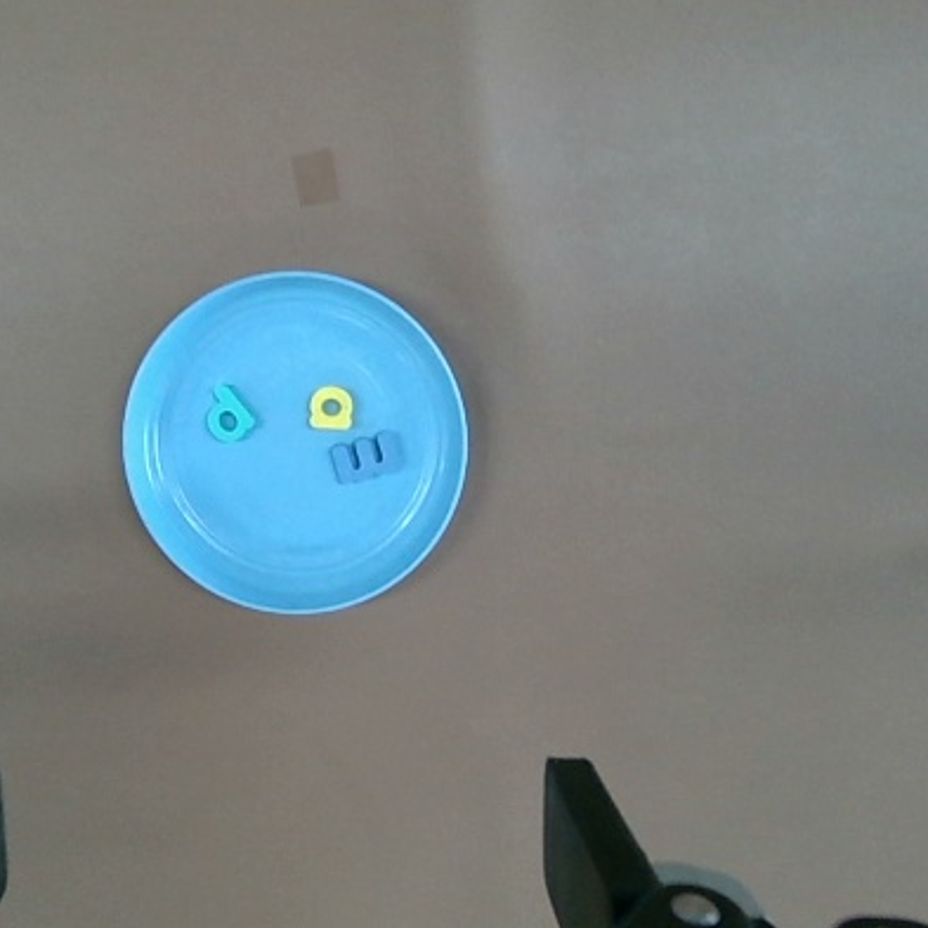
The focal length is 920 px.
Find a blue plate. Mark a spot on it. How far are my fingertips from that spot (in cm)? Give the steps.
Where the fingertips would meet: at (278, 779), depth ≈ 16.4 cm
Blue plate: at (282, 530), depth ≈ 55.0 cm
Forward = object depth − fingertip depth = 55.0 − 16.4 = 38.6 cm
Right of the fingertips ≈ -2.2 cm
Down from the fingertips ≈ -0.4 cm
Distance = √(forward² + right² + down²) = √(38.6² + (-2.2)² + (-0.4)²) = 38.7 cm
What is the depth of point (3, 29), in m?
0.525
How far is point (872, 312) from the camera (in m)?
0.524
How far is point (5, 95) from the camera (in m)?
0.530
